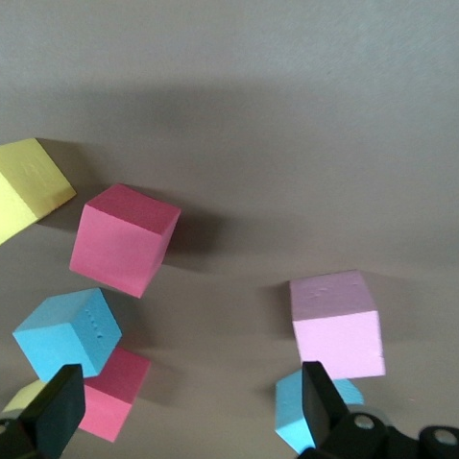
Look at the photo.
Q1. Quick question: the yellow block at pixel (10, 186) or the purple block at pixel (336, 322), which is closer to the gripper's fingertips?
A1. the purple block

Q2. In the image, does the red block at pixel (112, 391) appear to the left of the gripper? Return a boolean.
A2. true

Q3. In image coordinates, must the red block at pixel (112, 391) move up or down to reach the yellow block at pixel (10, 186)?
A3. up

